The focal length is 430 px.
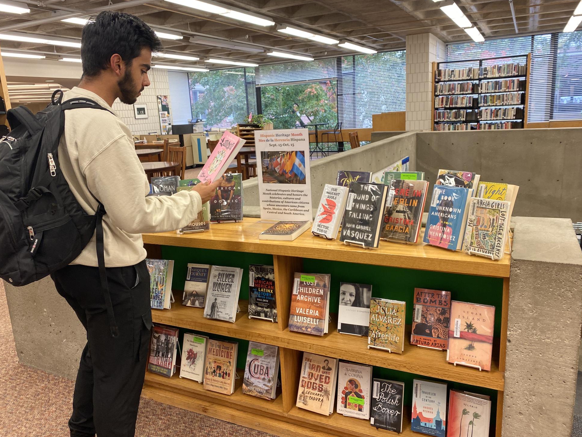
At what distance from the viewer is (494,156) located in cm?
680

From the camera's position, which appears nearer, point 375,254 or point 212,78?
point 375,254

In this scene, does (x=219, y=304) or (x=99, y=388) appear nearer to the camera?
(x=99, y=388)

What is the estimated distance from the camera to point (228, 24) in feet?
28.1

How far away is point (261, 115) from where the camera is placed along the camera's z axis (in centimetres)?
993

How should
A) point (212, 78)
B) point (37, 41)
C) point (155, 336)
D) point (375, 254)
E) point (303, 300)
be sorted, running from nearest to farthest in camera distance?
point (375, 254) → point (303, 300) → point (155, 336) → point (37, 41) → point (212, 78)

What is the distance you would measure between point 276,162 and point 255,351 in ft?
2.95

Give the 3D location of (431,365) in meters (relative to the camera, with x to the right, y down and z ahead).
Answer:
(0.51, 0.53, 1.57)

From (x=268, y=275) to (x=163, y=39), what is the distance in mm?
8491

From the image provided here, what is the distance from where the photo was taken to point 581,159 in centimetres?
624

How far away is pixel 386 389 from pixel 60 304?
186 cm

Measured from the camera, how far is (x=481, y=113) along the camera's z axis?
928 centimetres

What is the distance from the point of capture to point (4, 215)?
1.17m

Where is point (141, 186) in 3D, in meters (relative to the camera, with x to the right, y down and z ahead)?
(-0.45, -0.10, 1.29)

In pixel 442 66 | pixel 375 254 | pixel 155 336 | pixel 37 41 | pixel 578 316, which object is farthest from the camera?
pixel 442 66

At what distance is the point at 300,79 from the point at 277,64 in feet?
3.22

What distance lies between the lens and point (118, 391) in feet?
4.74

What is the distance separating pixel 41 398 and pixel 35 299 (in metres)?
0.56

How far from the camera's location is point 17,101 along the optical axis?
6.98 meters

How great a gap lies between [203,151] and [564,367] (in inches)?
479

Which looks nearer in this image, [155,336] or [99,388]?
[99,388]

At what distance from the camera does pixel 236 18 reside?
679 cm

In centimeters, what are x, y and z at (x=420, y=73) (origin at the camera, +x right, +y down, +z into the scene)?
(319, -358, 1068)
